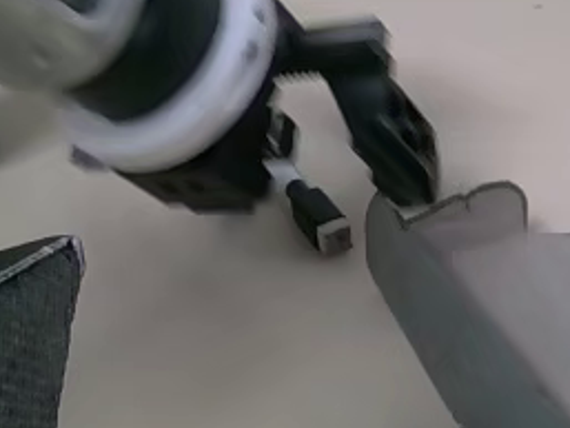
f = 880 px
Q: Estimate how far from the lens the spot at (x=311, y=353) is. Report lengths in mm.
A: It's about 258 millimeters away.
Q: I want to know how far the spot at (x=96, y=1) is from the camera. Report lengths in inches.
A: 7.3 inches from the camera.
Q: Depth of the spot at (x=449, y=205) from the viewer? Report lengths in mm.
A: About 267 millimeters.
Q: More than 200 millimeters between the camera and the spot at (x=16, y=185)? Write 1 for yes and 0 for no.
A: 1
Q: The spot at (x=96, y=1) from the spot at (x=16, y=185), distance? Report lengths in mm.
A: Best guess: 191 millimeters.
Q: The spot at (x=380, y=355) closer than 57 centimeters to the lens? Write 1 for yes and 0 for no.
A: 1
